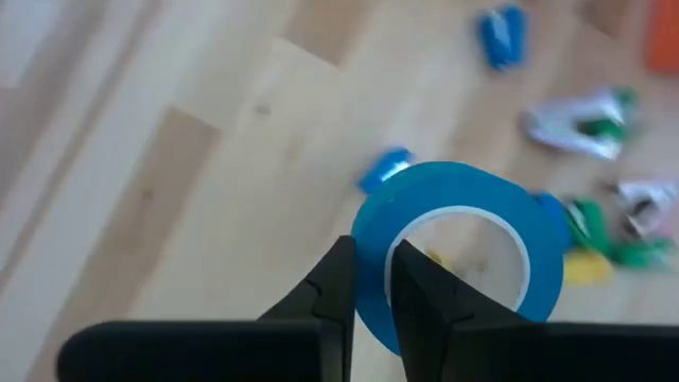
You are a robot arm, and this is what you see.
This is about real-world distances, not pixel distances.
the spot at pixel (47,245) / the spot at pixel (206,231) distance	101 millimeters.
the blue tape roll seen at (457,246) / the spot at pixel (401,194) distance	164 millimeters.
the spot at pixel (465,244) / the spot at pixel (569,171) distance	94 millimeters.
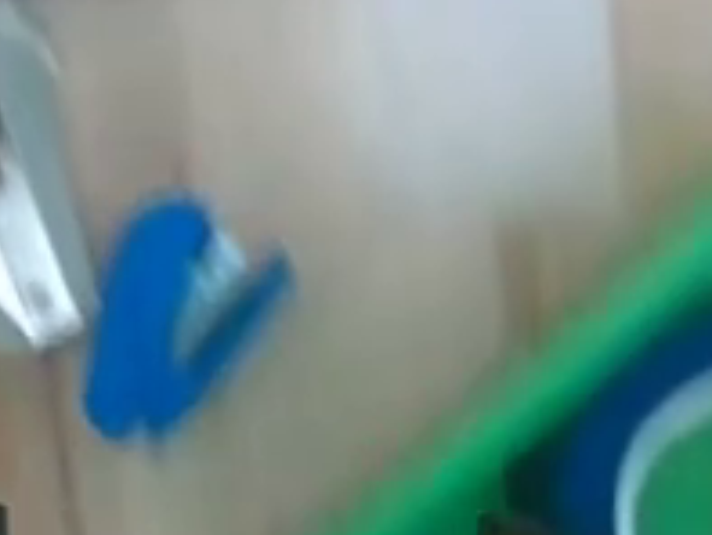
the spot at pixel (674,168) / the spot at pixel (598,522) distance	62 millimeters.
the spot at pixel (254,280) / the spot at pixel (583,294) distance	56 millimeters.
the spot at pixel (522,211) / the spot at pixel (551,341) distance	22 millimeters.
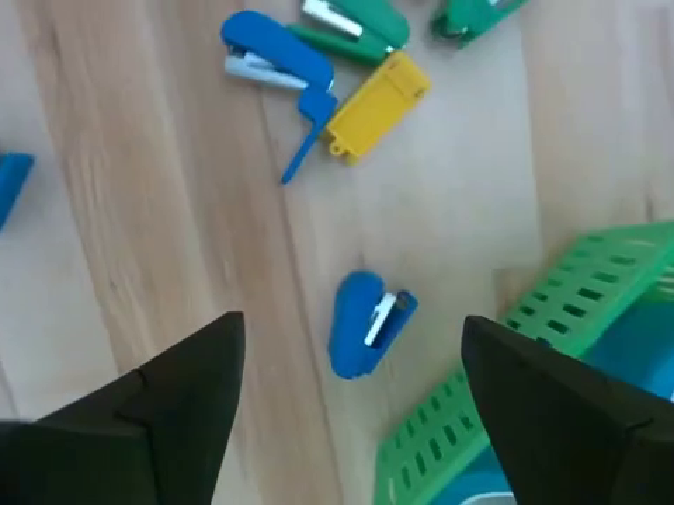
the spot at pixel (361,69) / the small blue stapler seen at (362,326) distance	92 millimeters.
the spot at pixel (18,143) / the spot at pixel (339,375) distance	144 millimeters.
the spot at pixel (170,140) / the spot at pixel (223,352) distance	105 millimeters.
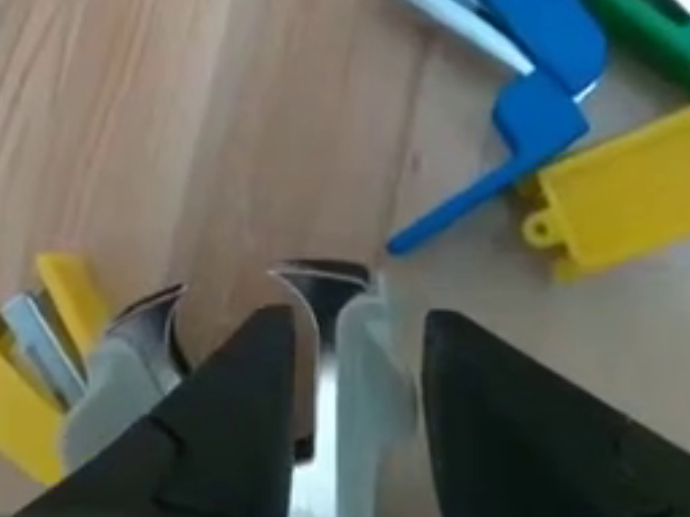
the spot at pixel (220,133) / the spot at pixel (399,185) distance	31 millimeters.
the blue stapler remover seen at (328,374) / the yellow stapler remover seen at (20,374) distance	49 millimeters.
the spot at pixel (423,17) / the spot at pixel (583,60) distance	30 millimeters.
